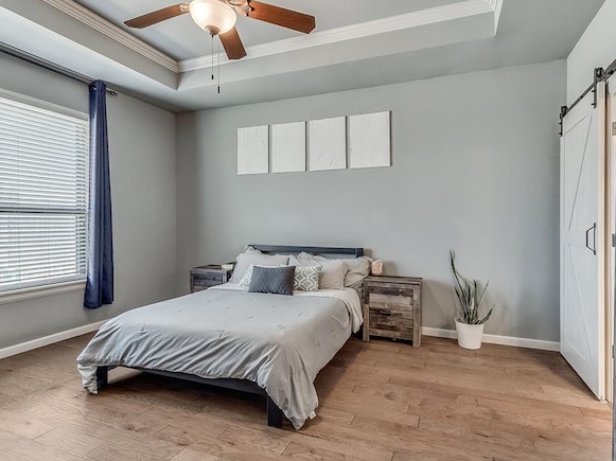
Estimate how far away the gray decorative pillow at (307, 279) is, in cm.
353.5
